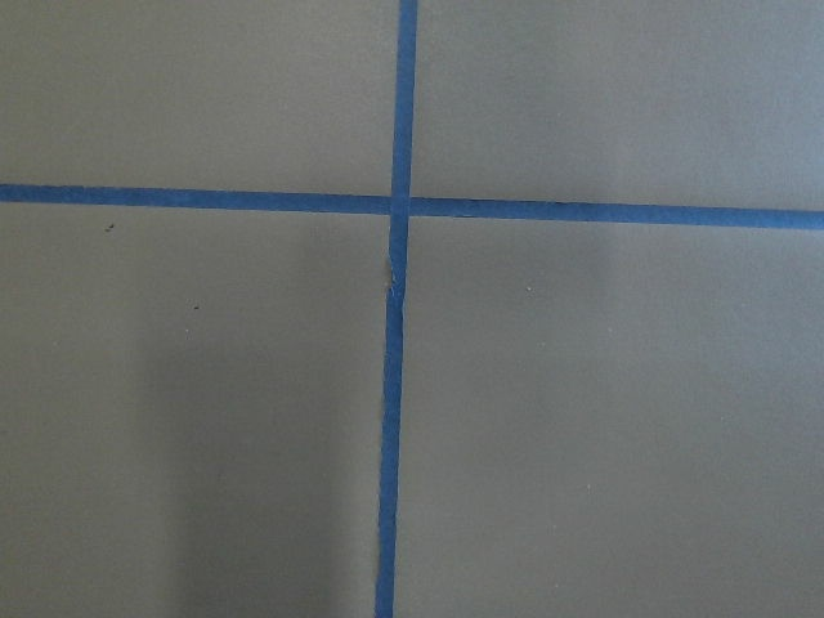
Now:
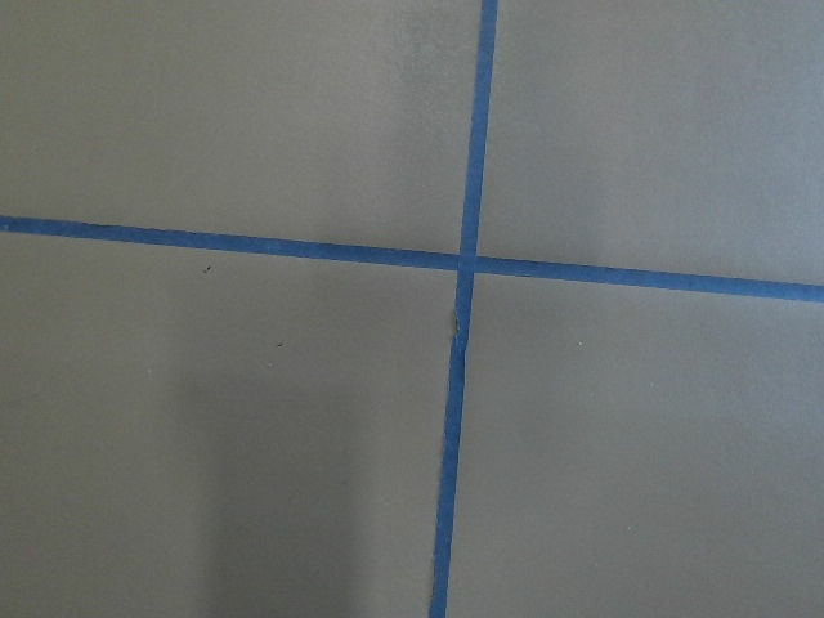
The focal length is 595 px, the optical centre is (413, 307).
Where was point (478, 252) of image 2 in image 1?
[411, 193]
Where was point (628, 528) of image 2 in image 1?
[589, 487]
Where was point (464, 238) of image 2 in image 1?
[395, 178]
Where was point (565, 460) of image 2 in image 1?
[518, 417]
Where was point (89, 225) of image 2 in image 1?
out of view
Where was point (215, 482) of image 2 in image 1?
[136, 461]
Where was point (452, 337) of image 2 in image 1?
[387, 289]
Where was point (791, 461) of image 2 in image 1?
[765, 406]
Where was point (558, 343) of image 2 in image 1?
[504, 289]
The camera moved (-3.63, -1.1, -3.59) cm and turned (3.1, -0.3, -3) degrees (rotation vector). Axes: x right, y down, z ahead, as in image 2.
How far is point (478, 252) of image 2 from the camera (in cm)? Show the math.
Match in image 1: (411, 193)
Lens distortion: small
Corrected for the turn = (411, 193) rotated by (-3.1, 0.3, 3) degrees = (419, 226)
Parallax in x = 419 - 478 = -59 px
Pixels from centre = 419 - 413 = 6 px
Depth = (focal length * move right - pixels from centre * move ahead) / parallax = (595 * (-3.63) - 6 * (-3.59)) / (-59) = (-2159.85 - (-21.54)) / (-59) = -2138.31 / (-59) = 36.2 cm
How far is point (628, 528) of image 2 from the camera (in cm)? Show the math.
Match in image 1: (589, 487)
Lens distortion: small
Corrected for the turn = (589, 487) rotated by (-3.1, 0.3, 3) degrees = (585, 532)
Parallax in x = 585 - 628 = -43 px
Pixels from centre = 585 - 413 = 172 px
Depth = (focal length * move right - pixels from centre * move ahead) / parallax = (595 * (-3.63) - 172 * (-3.59)) / (-43) = (-2159.85 - (-617.48)) / (-43) = -1542.37 / (-43) = 35.9 cm
